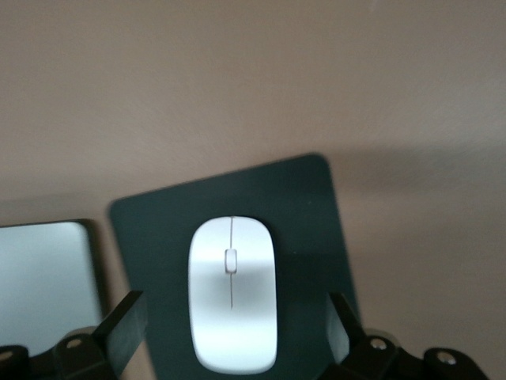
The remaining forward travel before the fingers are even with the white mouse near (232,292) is 3.5 cm.
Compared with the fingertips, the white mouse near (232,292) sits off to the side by 0.5 cm left.
